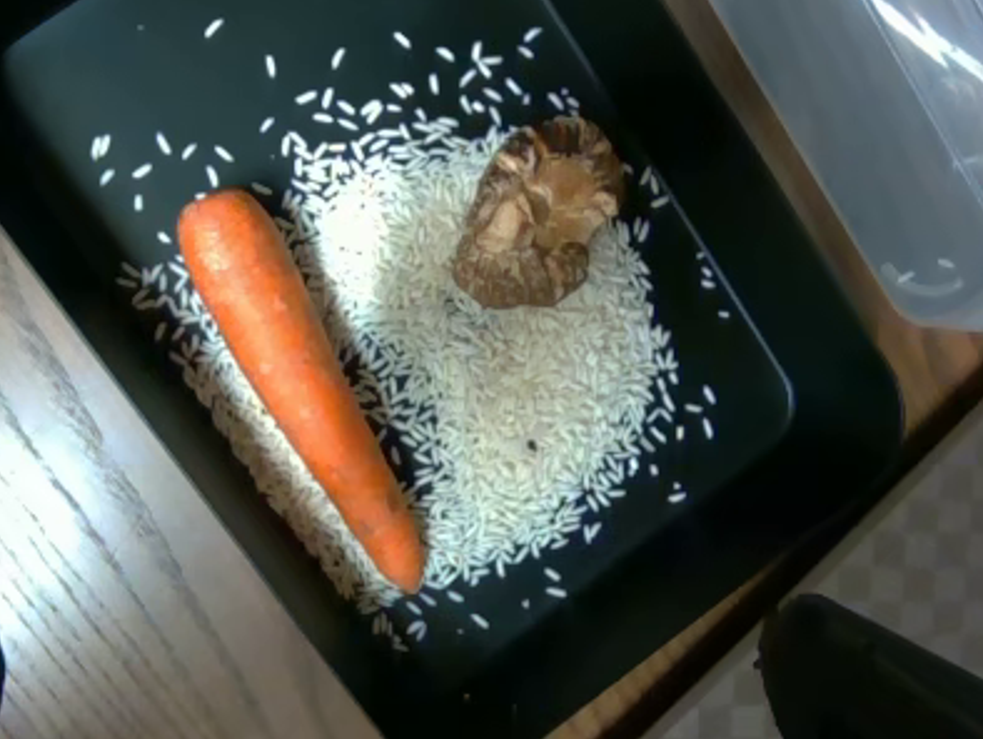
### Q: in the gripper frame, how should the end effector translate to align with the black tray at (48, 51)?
left by 0.103 m; up by 0.047 m

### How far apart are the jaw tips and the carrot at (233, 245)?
0.152 m

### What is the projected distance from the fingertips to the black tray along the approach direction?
0.191 m

